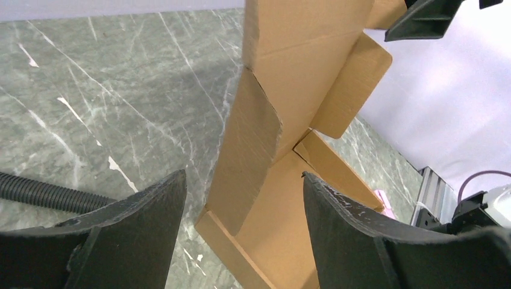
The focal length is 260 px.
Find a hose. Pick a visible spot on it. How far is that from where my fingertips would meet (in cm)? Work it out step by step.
Where the fingertips would meet: pixel (244, 176), depth ≈ 14.9 cm
Hose: pixel (21, 189), depth ≈ 26.0 cm
Forward = object depth - fingertip depth = 26.0 - 14.9 = 11.1 cm
Right of the fingertips ≈ -23.0 cm
Down from the fingertips ≈ 2.7 cm
Distance = √(forward² + right² + down²) = √(11.1² + (-23.0)² + 2.7²) = 25.7 cm
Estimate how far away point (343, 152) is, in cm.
58.6
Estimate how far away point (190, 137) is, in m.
0.42
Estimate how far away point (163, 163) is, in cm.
37.2
